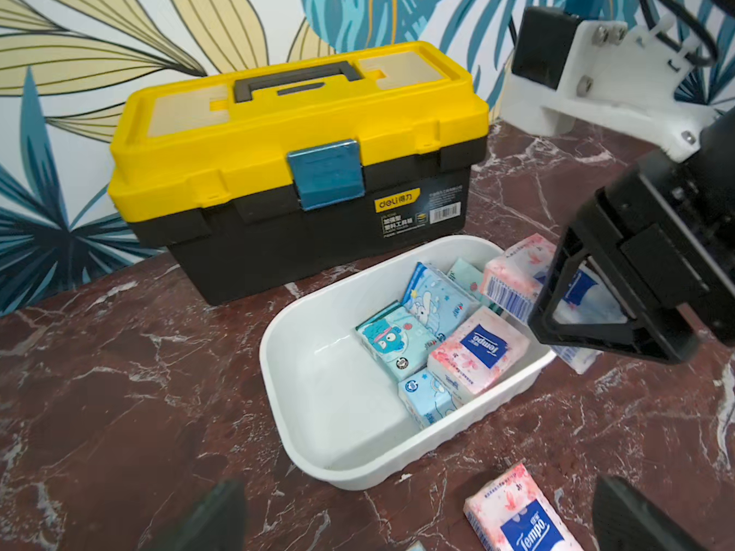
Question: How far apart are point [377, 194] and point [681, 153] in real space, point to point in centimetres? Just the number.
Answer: 30.9

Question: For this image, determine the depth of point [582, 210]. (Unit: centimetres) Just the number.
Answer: 13.2

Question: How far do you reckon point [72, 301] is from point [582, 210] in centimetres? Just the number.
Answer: 56.5

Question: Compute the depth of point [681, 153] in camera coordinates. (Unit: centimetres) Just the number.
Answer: 11.8

